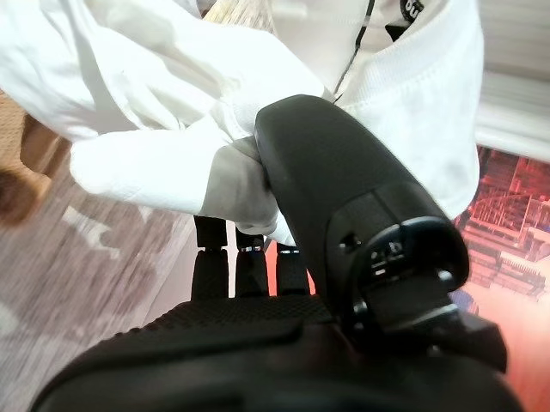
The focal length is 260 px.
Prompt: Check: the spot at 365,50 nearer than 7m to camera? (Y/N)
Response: Y

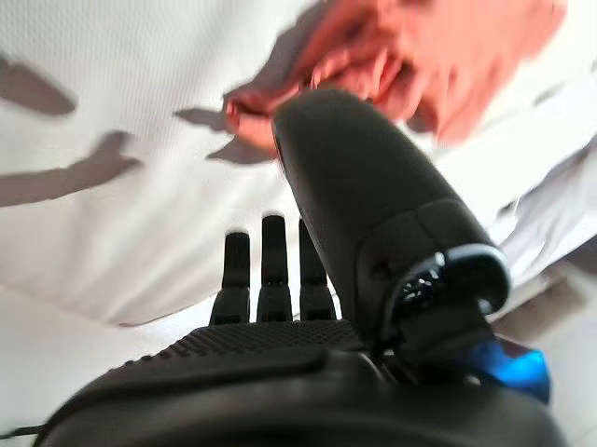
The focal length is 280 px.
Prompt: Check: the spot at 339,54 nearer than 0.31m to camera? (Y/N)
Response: Y

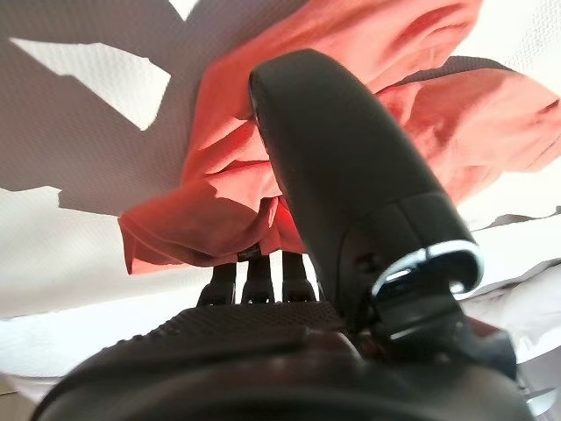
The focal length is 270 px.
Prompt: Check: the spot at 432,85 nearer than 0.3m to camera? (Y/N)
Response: Y

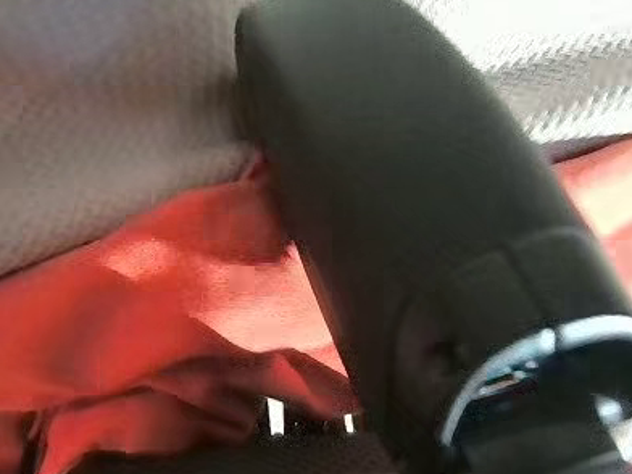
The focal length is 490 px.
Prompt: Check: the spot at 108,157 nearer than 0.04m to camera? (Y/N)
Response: N

